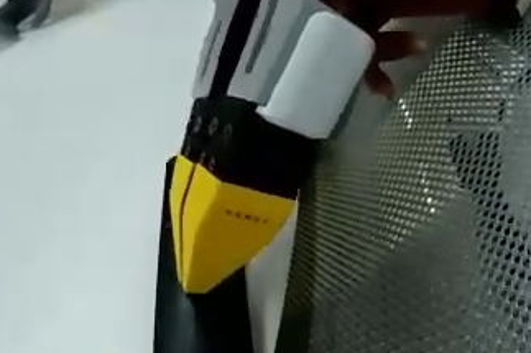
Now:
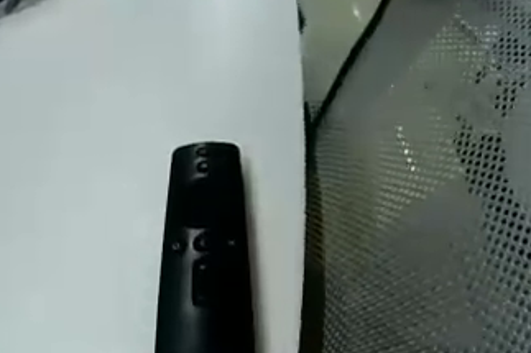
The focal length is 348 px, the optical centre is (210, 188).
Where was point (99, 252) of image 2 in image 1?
[97, 253]
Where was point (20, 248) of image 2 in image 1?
[24, 244]
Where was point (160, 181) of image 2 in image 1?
[158, 190]
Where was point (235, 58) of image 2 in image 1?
hidden
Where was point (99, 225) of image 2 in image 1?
[100, 229]
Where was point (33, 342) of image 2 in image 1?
[25, 330]
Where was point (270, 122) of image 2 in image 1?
hidden
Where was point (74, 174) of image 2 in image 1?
[83, 181]
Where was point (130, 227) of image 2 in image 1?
[129, 232]
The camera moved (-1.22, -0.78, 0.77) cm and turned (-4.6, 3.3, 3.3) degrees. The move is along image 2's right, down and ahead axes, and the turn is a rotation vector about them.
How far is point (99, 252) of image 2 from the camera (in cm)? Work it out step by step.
Match in image 1: (97, 253)
Lens distortion: too large to triangulate
Estimated depth ≈ 16.2 cm
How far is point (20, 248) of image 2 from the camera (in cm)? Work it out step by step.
Match in image 1: (24, 244)
Lens distortion: too large to triangulate
Estimated depth ≈ 16.2 cm
